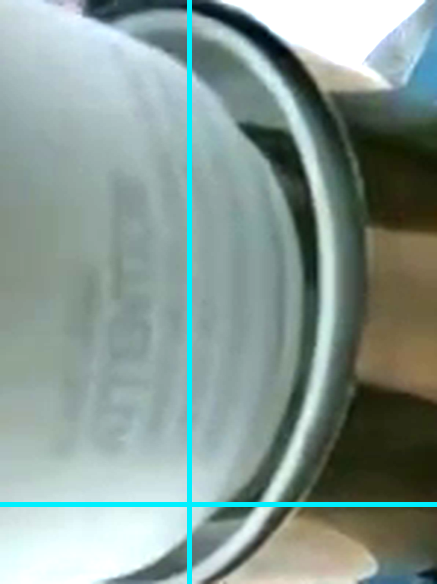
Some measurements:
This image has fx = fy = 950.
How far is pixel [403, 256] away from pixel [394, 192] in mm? approx. 4 millimeters
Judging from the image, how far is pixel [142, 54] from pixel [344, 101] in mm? approx. 13 millimeters
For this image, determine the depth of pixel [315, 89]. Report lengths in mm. approx. 64 millimeters
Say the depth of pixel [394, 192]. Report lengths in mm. approx. 64 millimeters
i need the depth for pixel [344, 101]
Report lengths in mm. approx. 65 millimeters
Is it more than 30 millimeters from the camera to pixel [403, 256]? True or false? true
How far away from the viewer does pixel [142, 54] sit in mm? approx. 65 millimeters
